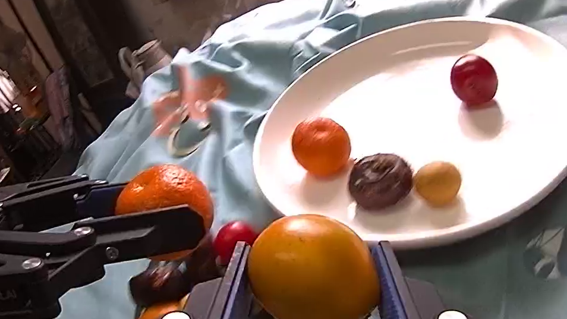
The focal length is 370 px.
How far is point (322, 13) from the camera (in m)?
0.57
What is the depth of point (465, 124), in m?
0.26
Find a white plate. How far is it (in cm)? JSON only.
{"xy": [384, 87], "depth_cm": 33.2}
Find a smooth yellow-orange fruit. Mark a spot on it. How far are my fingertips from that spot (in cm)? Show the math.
Where the fingertips would meet: at (318, 260), depth ≈ 12.9 cm
Smooth yellow-orange fruit: at (312, 271), depth ≈ 9.7 cm
Ahead = object depth - fingertip depth = 9.7 - 12.9 = -3.2 cm
Right of the fingertips ≈ -0.2 cm
Down from the fingertips ≈ -0.6 cm
Total distance = √(ahead² + right² + down²) = √((-3.2)² + (-0.2)² + (-0.6)²) = 3.3 cm
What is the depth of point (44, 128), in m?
2.56
